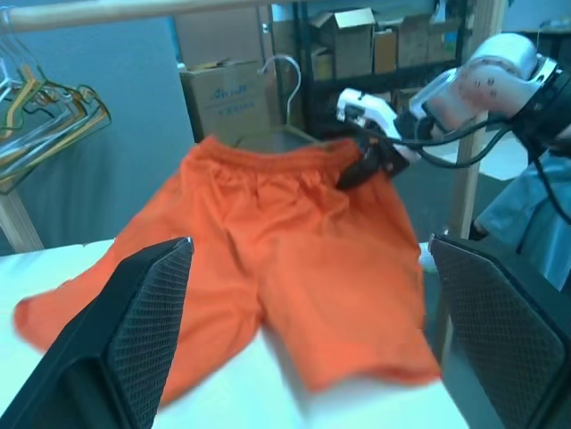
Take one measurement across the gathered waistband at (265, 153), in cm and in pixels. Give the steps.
Physical span: about 19.4 cm
Endpoints: (202, 152), (358, 156)
Span in the image = sqrt((358 - 202)^2 + (156 - 152)^2) = 156 px
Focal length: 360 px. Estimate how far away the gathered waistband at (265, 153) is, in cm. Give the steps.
Depth = focal length * physical span / span in the image = 360 * 19.4 / 156 = 44.8 cm
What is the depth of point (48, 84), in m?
0.529
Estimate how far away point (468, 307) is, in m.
0.086
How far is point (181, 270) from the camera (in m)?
0.097
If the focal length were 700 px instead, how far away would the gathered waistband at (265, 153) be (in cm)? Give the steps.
Depth = focal length * physical span / span in the image = 700 * 19.4 / 156 = 87.1 cm
